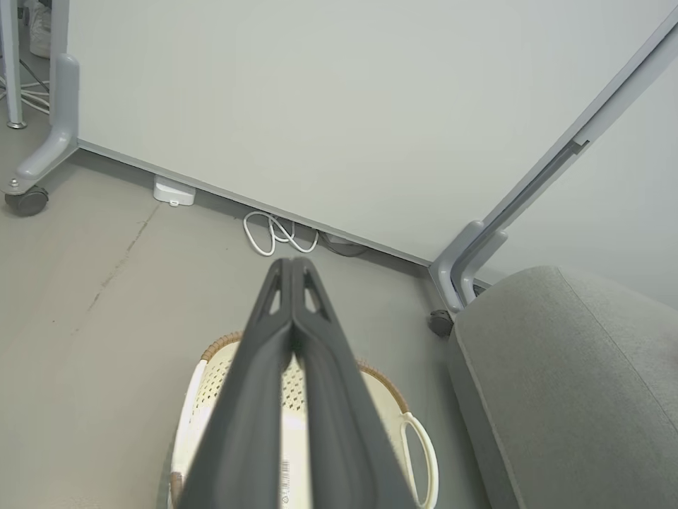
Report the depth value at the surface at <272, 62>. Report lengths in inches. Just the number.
23.8
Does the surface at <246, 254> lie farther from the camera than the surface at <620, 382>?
Yes.
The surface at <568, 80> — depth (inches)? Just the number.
26.8
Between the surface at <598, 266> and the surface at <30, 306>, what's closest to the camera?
surface at <30, 306>
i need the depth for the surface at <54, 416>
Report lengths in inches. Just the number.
15.7
